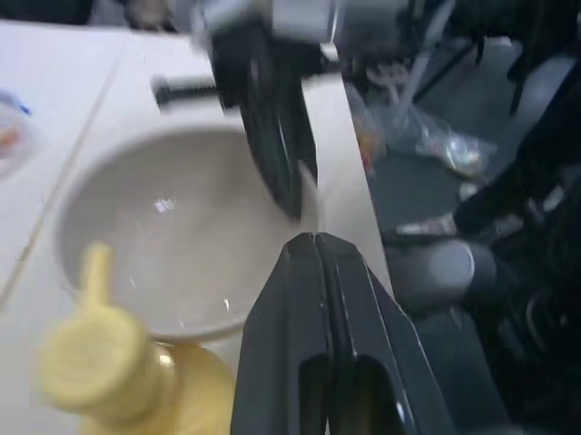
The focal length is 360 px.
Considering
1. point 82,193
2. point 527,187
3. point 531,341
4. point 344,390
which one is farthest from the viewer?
point 527,187

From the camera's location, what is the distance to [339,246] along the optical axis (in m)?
0.08

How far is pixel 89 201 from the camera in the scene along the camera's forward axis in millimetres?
180

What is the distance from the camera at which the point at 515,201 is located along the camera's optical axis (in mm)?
939

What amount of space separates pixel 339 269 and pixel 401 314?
0.01 metres

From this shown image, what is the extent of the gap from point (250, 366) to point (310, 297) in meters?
0.02

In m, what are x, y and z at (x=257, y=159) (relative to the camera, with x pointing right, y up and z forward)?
(-0.019, 0.034, 0.205)

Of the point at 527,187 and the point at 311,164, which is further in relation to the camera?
the point at 527,187

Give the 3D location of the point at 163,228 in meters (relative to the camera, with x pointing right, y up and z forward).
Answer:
(-0.071, -0.006, 0.201)

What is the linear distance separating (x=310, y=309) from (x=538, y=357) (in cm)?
51.8

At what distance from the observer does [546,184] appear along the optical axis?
894 millimetres

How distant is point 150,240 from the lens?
19.7 cm

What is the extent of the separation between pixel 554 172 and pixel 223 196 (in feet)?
3.20

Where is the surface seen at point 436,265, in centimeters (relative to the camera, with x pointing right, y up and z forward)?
(20.6, -6.6, 50.6)

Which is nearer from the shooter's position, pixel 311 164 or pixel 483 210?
pixel 311 164

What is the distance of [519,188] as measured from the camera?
0.93m

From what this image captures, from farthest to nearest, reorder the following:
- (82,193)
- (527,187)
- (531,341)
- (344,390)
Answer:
(527,187) → (531,341) → (82,193) → (344,390)

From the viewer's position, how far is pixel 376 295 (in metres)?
0.07

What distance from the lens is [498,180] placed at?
0.96 metres

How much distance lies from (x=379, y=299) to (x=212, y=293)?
0.13 m

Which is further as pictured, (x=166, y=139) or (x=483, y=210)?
(x=483, y=210)

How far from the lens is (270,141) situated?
0.20 m

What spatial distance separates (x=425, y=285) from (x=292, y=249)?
483 millimetres
